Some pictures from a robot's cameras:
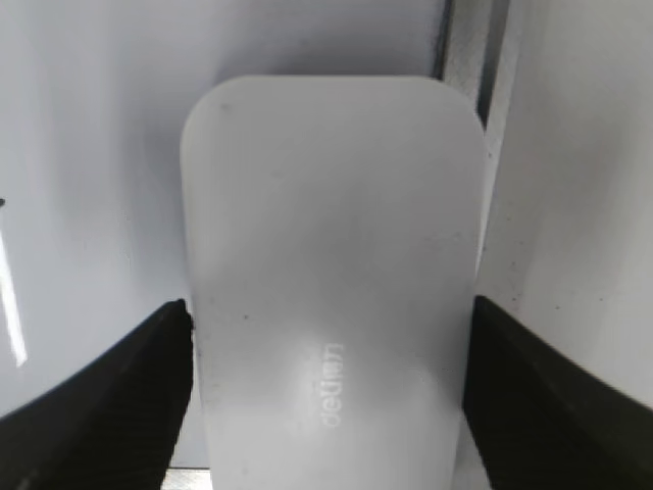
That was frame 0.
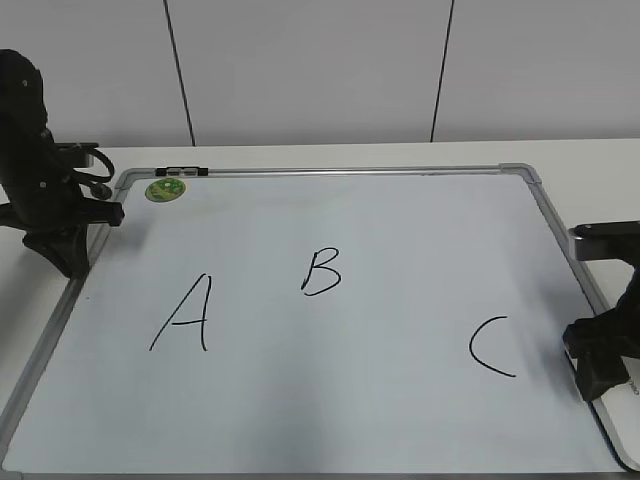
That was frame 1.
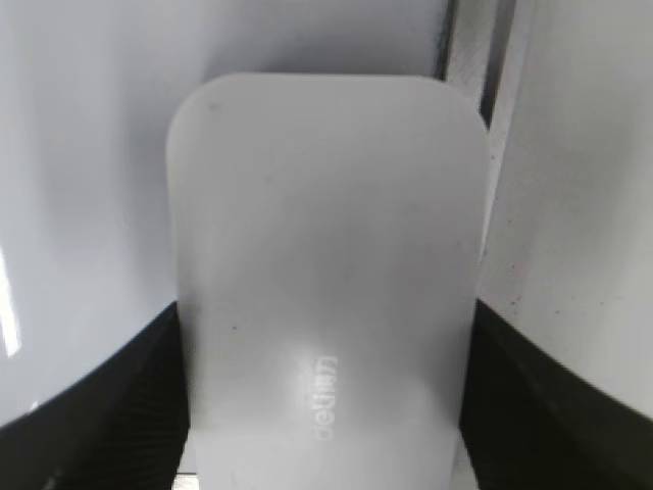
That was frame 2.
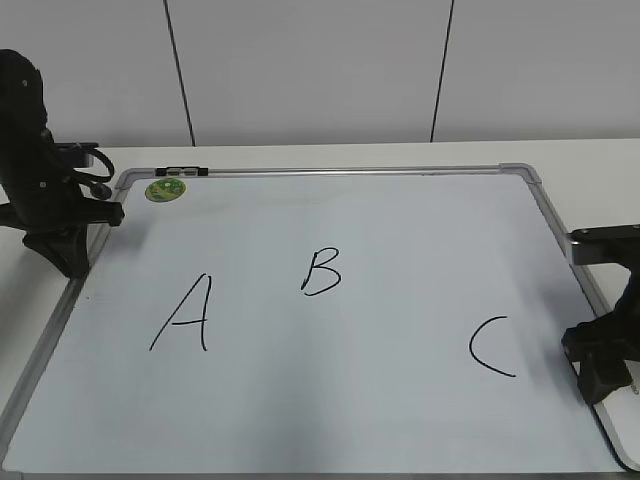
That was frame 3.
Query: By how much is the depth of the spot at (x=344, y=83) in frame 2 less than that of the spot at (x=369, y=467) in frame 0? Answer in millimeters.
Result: 23
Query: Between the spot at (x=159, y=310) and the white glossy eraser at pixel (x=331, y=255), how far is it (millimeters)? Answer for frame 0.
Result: 41
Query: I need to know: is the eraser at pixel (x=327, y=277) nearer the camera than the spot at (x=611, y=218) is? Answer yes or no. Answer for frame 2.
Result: Yes
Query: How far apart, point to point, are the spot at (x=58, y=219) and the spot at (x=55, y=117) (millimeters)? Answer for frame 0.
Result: 28
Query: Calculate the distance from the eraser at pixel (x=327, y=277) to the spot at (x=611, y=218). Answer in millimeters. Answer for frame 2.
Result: 92
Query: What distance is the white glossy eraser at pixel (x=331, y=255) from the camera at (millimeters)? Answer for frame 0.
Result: 101
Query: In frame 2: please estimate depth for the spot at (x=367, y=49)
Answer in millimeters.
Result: 117
